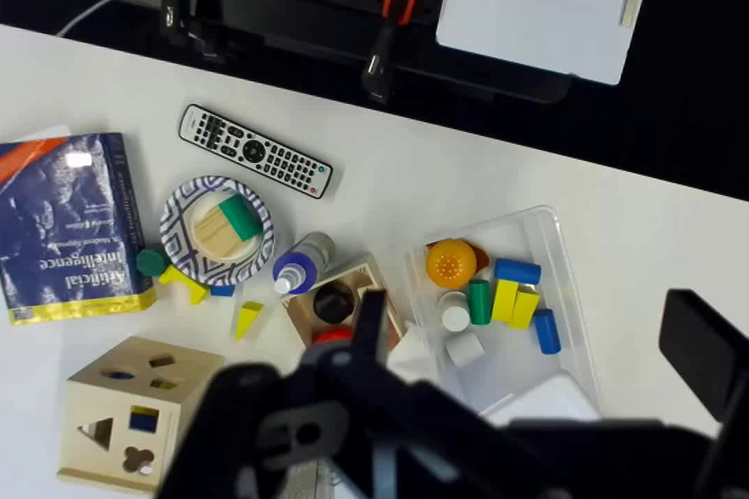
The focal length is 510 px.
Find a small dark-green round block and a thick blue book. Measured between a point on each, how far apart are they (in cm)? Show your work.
Small dark-green round block: pixel (152, 262), depth ≈ 70.0 cm
Thick blue book: pixel (60, 222), depth ≈ 66.5 cm
Offset across the image ≈ 11.4 cm
Depth offset = 70.0 − 66.5 = 3.5 cm
Distance = √(offset across the image² + depth offset²) = √(11.4² + 3.5²) = 11.9 cm
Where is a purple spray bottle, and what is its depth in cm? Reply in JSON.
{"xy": [304, 262], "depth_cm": 60.0}
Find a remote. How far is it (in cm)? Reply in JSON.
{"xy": [255, 152], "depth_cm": 68.2}
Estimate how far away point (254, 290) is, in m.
0.745
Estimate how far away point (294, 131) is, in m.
0.695
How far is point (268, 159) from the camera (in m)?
0.685
